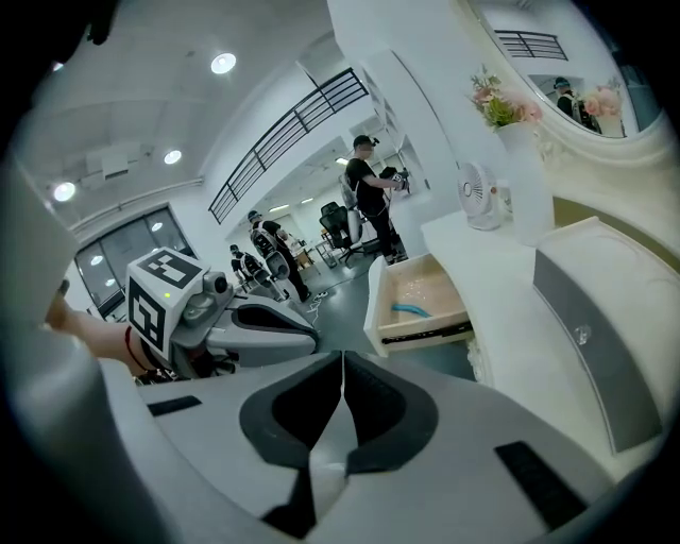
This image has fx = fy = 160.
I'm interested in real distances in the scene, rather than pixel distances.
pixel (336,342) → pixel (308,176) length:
428.4 centimeters
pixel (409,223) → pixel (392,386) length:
128.1 centimeters
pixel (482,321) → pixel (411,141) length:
121.4 centimeters
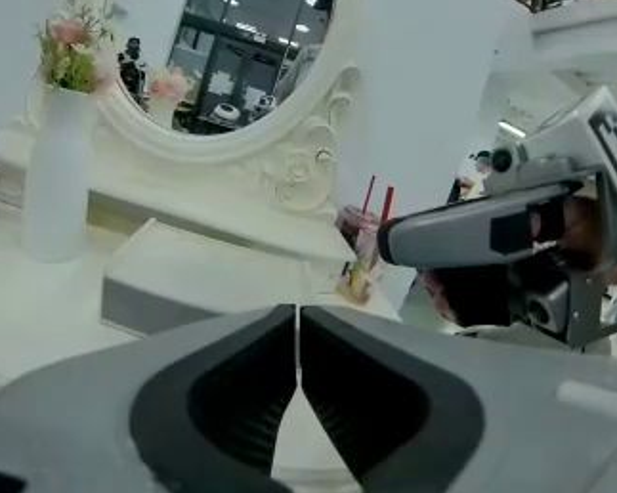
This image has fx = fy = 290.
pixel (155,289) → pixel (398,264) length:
25.2 centimeters
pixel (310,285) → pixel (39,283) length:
35.3 centimeters
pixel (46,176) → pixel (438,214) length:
43.0 centimeters
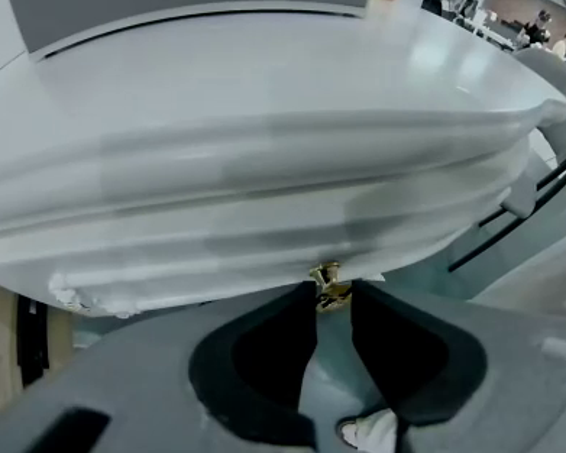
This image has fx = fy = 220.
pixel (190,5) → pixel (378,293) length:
18.1 centimeters
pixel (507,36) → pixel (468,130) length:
551.6 centimeters
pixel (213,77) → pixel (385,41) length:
10.3 centimeters
